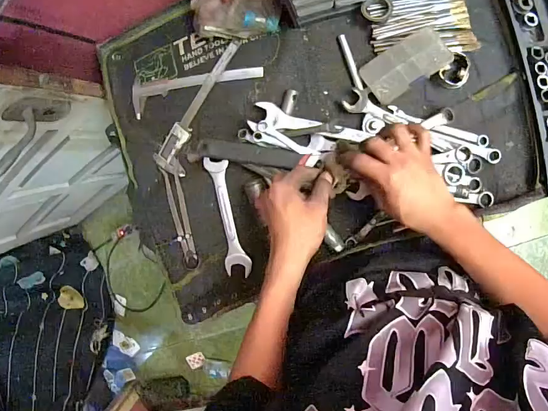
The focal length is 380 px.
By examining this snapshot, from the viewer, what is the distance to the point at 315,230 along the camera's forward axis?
1.432 feet

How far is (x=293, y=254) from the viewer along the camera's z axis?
431 mm

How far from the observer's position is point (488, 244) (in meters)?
0.386

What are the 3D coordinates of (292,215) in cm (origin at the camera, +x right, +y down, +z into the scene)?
(2.1, 1.2, 43.4)

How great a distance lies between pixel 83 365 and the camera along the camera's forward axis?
1312mm

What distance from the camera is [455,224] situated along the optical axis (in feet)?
1.332

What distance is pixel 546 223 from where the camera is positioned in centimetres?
116.0

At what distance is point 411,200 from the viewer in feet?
1.380

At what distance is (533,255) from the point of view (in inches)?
47.34

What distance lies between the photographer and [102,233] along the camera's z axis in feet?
4.896

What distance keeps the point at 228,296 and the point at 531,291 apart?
445 mm

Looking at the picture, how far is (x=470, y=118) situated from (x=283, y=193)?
31.2cm

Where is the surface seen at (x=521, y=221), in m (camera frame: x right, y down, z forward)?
(0.908, 0.039, 1.202)

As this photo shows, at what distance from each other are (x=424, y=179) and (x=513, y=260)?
0.465 ft

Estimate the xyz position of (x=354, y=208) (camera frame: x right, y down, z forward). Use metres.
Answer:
(0.121, 0.004, 0.571)
